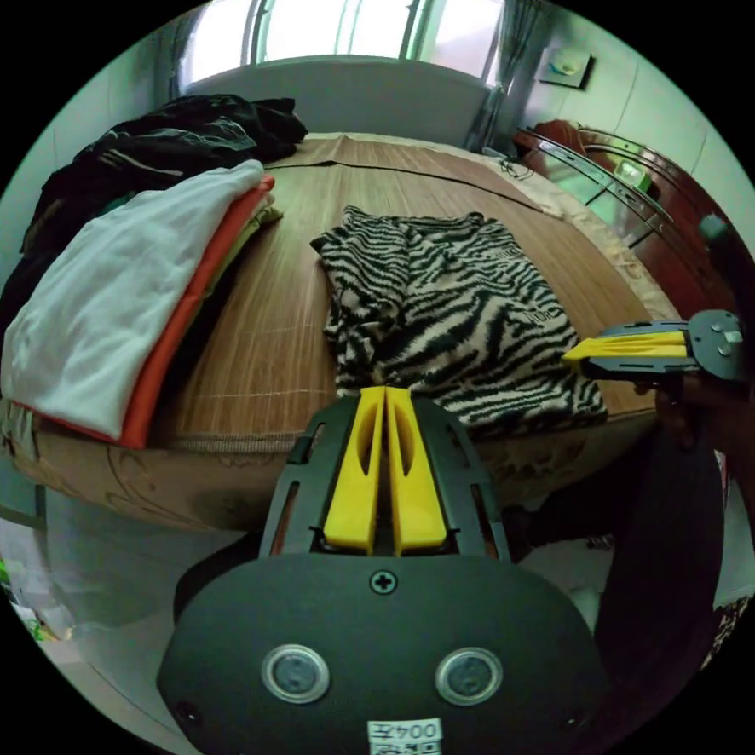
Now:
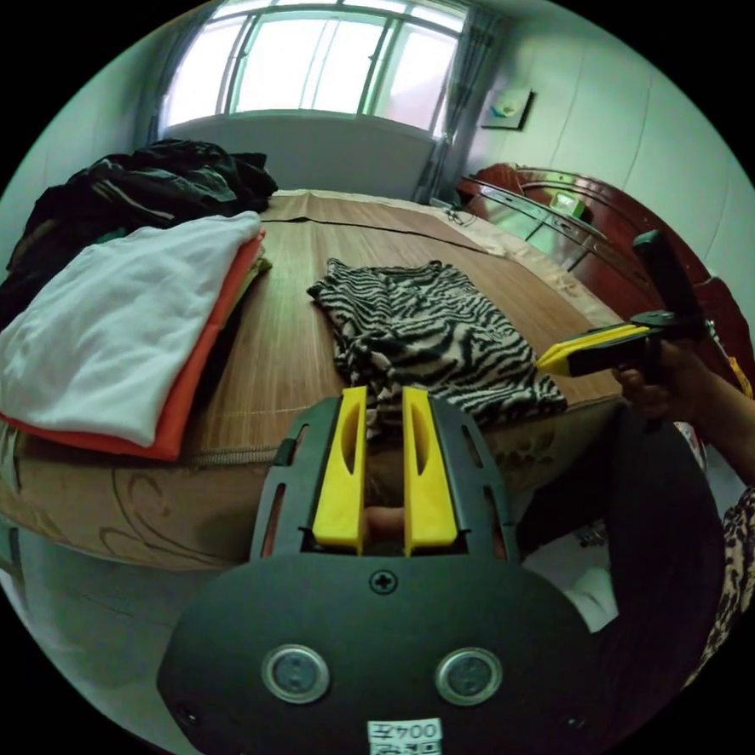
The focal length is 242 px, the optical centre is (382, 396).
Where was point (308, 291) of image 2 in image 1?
[312, 244]
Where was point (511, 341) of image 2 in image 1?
[556, 325]
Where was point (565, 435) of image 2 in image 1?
[596, 448]
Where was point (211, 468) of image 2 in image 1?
[184, 453]
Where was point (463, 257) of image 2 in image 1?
[512, 213]
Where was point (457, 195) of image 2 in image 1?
[513, 146]
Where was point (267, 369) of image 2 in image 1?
[249, 342]
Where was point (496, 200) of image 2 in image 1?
[556, 157]
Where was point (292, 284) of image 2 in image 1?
[300, 236]
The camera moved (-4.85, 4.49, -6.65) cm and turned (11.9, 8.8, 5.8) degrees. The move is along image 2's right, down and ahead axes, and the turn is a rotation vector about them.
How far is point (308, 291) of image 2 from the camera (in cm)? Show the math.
Match in image 1: (312, 244)
Lens distortion: too large to triangulate
Depth ≈ 42.7 cm
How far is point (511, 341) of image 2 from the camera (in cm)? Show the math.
Match in image 1: (556, 325)
Lens distortion: too large to triangulate
Depth ≈ 43.7 cm
